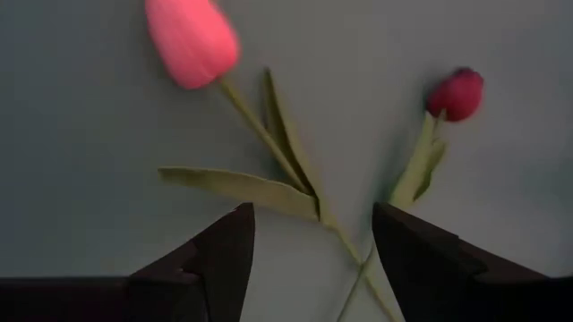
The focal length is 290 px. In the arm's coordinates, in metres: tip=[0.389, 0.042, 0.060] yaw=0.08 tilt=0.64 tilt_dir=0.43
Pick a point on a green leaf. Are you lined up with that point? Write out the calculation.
Green leaf: at (273, 195)
Spot straight below the gripper: (270, 196)
Error right in the image: about 0.002 m
Error up in the image: about 0.000 m
Image right, in the arm's axes = (cos(yaw), sin(yaw)) = (cos(0.08), sin(0.08)) = (0.997, 0.080)
Image up, in the arm's axes = (-sin(yaw), cos(yaw)) = (-0.080, 0.997)
Move = error right * image right + error up * image up = 0.002 * (0.997, 0.080) + 0.000 * (-0.080, 0.997) = (0.002, 0.000) m
Target = tip + move = (0.389, 0.042) + (0.002, 0.000) = (0.391, 0.042) m
Length of the move = sqrt(0.002^2 + 0.000^2) = 0.002 m
Lined up (within 0.02 m)? 0.002 < 0.02, so yes
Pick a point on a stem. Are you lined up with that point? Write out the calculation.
Stem: at (227, 88)
Spot straight below the gripper: (270, 196)
Error right in the image: about -0.013 m
Error up in the image: about 0.049 m
Image right, in the arm's axes = (cos(yaw), sin(yaw)) = (cos(0.08), sin(0.08)) = (0.997, 0.080)
Image up, in the arm's axes = (-sin(yaw), cos(yaw)) = (-0.080, 0.997)
Move = error right * image right + error up * image up = -0.013 * (0.997, 0.080) + 0.049 * (-0.080, 0.997) = (-0.017, 0.048) m
Target = tip + move = (0.389, 0.042) + (-0.017, 0.048) = (0.372, 0.090) m
Length of the move = sqrt((-0.017)^2 + 0.048^2) = 0.051 m
Lined up (within 0.02 m)? 0.051 >= 0.02, so no
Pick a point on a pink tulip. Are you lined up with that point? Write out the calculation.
Pink tulip: at (193, 37)
Spot straight below the gripper: (270, 196)
Error right in the image: about -0.033 m
Error up in the image: about 0.066 m
Image right, in the arm's axes = (cos(yaw), sin(yaw)) = (cos(0.08), sin(0.08)) = (0.997, 0.080)
Image up, in the arm's axes = (-sin(yaw), cos(yaw)) = (-0.080, 0.997)
Move = error right * image right + error up * image up = -0.033 * (0.997, 0.080) + 0.066 * (-0.080, 0.997) = (-0.038, 0.063) m
Target = tip + move = (0.389, 0.042) + (-0.038, 0.063) = (0.351, 0.105) m
Length of the move = sqrt((-0.038)^2 + 0.063^2) = 0.074 m
Lined up (within 0.02 m)? 0.074 >= 0.02, so no
